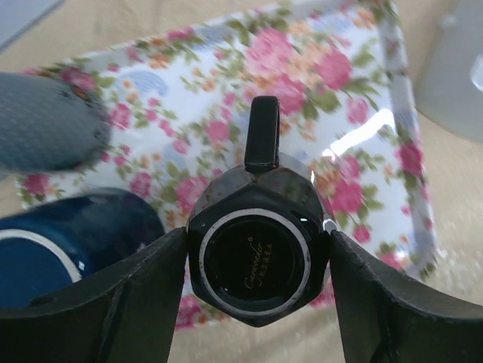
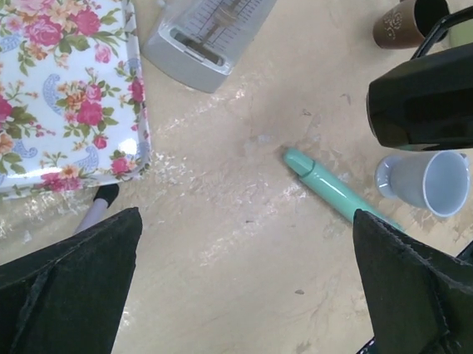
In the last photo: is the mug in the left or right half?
right
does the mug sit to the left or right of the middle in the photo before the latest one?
left
